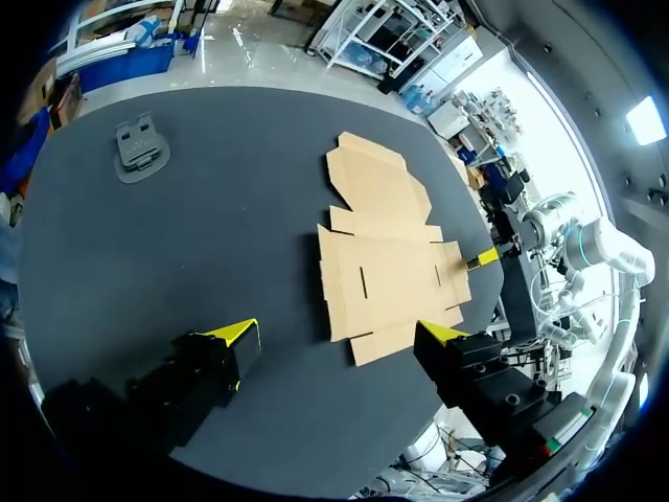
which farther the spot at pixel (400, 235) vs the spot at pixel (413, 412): the spot at pixel (400, 235)
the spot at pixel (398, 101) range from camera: 2908mm
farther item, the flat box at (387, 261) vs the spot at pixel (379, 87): the spot at pixel (379, 87)
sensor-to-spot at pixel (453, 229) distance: 504mm
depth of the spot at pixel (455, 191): 617mm
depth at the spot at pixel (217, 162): 243mm
